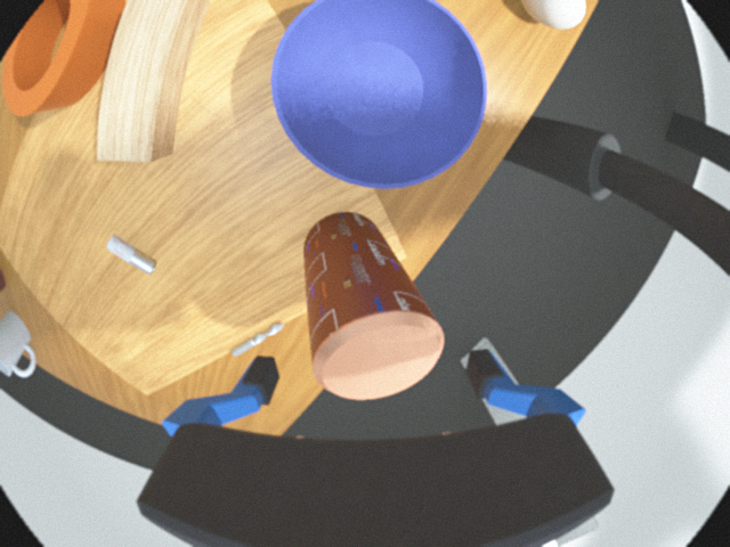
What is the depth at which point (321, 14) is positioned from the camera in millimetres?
93

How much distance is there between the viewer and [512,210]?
3.256 feet

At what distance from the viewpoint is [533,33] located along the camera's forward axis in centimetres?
13.0

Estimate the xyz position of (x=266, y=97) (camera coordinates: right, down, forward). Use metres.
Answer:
(-0.066, -0.117, 0.139)

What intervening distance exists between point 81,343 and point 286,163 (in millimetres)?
375

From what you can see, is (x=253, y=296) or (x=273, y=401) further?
(x=273, y=401)

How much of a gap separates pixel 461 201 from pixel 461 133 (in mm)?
76

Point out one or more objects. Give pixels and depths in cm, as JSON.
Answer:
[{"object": "bowl", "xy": [379, 89], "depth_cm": 14.9}, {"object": "battery", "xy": [131, 254], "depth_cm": 15.7}, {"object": "can", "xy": [364, 311], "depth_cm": 10.5}, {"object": "block", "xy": [156, 89], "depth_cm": 8.9}]

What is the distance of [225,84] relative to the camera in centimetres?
12.5

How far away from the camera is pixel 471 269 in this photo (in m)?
1.125

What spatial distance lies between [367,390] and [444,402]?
214.9 cm

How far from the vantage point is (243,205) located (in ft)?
0.582

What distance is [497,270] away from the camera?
1.173 m

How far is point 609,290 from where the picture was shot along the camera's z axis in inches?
69.92

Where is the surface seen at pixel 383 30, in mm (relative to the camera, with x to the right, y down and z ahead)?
(12, -159, 119)

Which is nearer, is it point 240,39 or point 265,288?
point 240,39

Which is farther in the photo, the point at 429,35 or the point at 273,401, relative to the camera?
the point at 273,401

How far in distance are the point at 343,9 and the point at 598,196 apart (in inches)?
13.25
